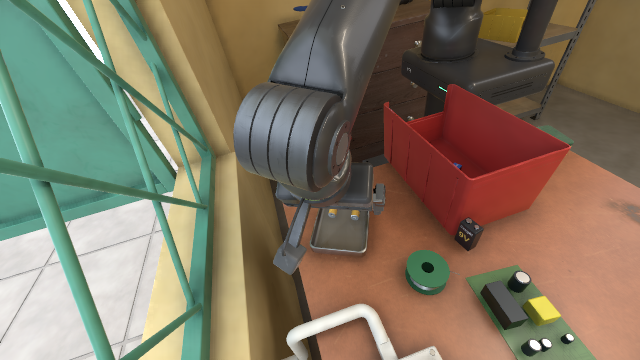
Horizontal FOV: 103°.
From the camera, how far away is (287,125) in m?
0.161

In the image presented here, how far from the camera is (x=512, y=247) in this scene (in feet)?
1.228

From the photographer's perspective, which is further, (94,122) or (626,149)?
(626,149)

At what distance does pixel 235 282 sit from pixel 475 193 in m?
0.374

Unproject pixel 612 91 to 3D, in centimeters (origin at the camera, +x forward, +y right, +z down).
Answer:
(179.9, 204.2, -61.8)

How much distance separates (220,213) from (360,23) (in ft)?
1.471

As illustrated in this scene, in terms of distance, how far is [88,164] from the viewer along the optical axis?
0.599 metres

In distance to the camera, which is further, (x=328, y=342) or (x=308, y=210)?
(x=328, y=342)

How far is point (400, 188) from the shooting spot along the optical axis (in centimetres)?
49.0

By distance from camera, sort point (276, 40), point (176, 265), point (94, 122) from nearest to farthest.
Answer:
point (176, 265), point (94, 122), point (276, 40)

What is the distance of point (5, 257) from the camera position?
1568 millimetres

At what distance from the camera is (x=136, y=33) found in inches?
17.95

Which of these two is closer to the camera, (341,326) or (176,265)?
(341,326)

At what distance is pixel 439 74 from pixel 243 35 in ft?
3.358

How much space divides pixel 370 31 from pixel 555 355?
0.379 metres

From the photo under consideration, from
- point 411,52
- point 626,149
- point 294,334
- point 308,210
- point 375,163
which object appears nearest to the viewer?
point 308,210

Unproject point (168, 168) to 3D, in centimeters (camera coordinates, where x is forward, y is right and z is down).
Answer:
(63.9, -37.5, -2.9)

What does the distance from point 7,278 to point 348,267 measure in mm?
2138

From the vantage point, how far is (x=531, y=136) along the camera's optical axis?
378 millimetres

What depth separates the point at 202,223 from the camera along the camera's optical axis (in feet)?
1.564

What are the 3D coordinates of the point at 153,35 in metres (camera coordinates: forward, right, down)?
(0.488, -0.315, -0.274)

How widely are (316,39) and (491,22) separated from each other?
70.41 inches

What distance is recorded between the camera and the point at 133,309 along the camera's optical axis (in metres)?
1.208
